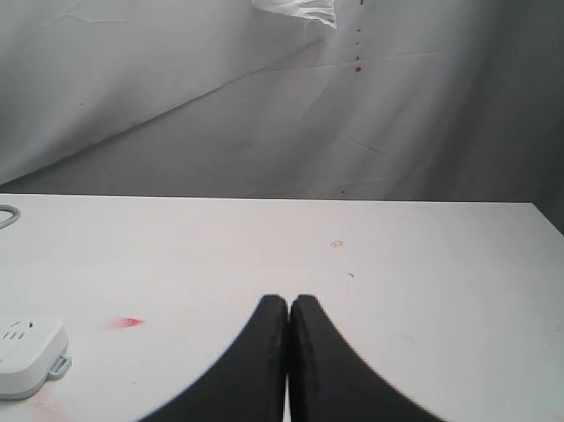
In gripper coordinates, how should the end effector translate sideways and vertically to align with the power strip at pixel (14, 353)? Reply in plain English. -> To center the power strip at pixel (14, 353) on the tool axis, the gripper moves 0.202 m left and 0.153 m down.
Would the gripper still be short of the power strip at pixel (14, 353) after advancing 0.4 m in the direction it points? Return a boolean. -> false
